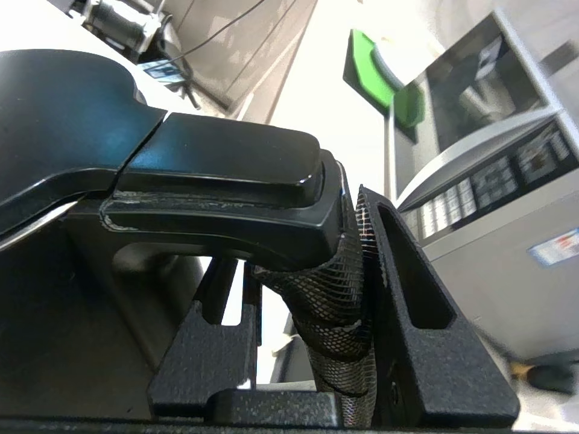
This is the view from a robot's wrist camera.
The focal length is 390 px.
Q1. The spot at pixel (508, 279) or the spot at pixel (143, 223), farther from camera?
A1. the spot at pixel (508, 279)

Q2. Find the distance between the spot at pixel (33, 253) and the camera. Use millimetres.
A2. roughly 75 millimeters

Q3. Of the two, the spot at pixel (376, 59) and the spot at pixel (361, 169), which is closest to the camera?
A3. the spot at pixel (361, 169)

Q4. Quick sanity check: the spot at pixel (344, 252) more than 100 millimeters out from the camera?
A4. no

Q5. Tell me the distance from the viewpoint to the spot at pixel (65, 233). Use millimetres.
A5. roughly 77 millimeters

